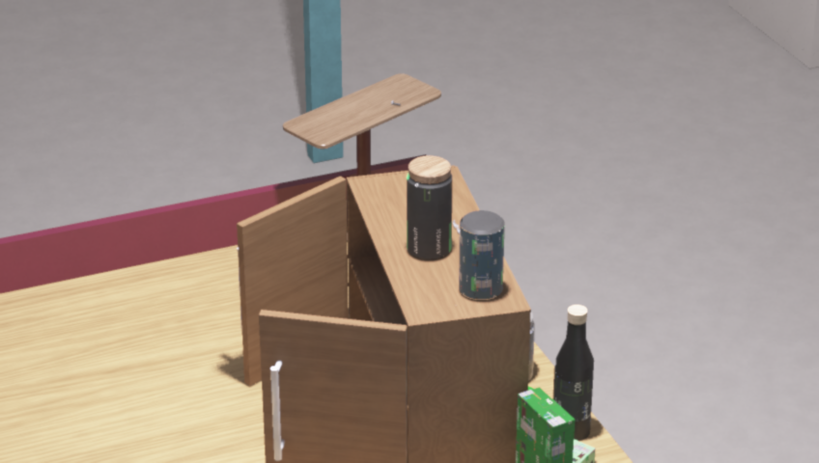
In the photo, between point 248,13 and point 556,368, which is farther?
point 248,13

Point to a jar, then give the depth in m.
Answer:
(429, 207), 3.123 m

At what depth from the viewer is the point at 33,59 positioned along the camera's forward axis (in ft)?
20.05

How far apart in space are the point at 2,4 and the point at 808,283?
275.5 centimetres

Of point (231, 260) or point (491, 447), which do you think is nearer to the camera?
point (491, 447)

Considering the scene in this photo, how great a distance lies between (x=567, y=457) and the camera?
3080mm

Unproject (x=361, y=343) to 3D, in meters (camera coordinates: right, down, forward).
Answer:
(-0.070, 0.165, 3.039)

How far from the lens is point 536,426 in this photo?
10.104 ft

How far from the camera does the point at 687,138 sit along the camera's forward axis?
569.7 cm

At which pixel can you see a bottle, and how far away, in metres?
(576,372), 3.227 metres

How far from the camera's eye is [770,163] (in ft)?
18.30

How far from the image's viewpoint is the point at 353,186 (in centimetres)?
337.1

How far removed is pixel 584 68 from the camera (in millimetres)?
6066

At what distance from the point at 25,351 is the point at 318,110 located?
66.7 cm

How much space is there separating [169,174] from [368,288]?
2.22 m

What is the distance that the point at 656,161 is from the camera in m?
5.58

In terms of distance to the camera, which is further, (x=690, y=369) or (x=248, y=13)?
(x=248, y=13)

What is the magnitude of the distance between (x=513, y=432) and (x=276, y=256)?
1.615 ft

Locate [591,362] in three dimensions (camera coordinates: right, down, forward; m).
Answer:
(0.284, 0.204, 3.236)
